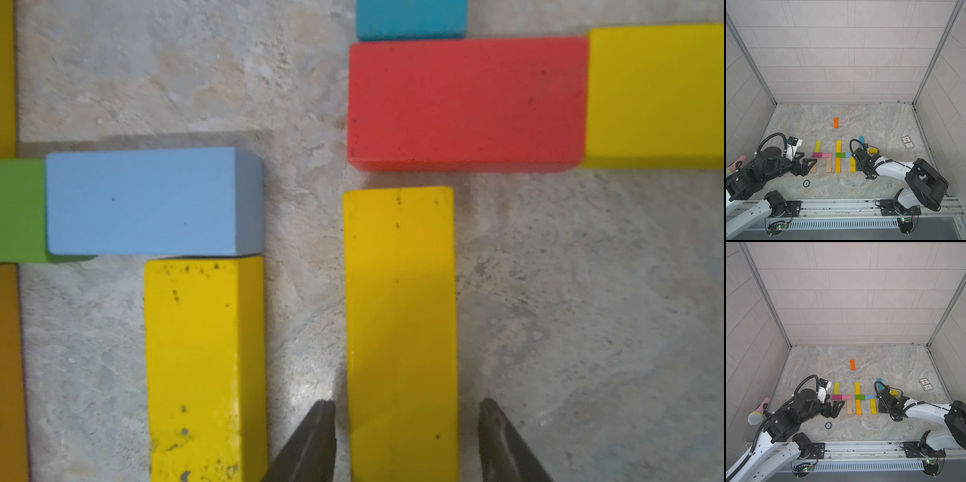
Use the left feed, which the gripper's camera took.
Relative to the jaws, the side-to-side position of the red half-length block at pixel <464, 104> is 1.5 centimetres to the right.
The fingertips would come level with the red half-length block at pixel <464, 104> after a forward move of 2.6 centimetres.
